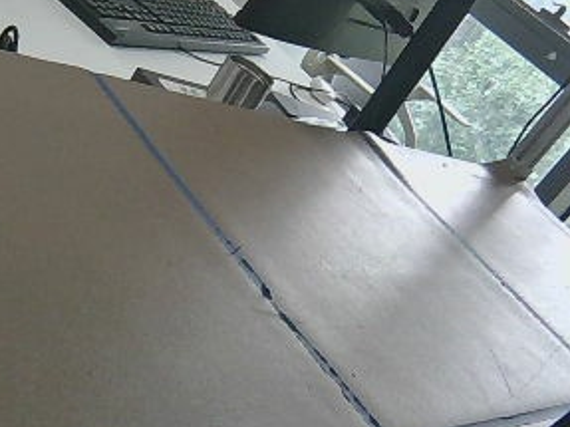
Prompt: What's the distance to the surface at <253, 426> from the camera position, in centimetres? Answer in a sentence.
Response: In this image, the depth of the surface at <253, 426> is roughly 49.7 cm.

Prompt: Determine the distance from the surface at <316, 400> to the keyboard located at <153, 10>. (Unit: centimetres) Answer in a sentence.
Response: The direct distance between the surface at <316, 400> and the keyboard located at <153, 10> works out to 89.6 cm.

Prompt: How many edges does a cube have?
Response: Twelve edges.

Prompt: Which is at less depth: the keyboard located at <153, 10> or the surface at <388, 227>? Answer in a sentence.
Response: Comparing the keyboard located at <153, 10> and the surface at <388, 227>, the smaller distance from the camera belongs to the surface at <388, 227>.

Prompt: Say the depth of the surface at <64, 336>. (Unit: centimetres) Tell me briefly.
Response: The surface at <64, 336> sits 46.1 cm from the camera.

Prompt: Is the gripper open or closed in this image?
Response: No gripper is clearly visible.

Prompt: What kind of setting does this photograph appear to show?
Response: An indoor desk area beside a window.

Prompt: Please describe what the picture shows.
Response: The picture shows a tilted view of a broad brown board-like surface marked with a dark blue line, with a black keyboard, a metallic cylindrical object and dark supports behind it, and green foliage visible through a window.

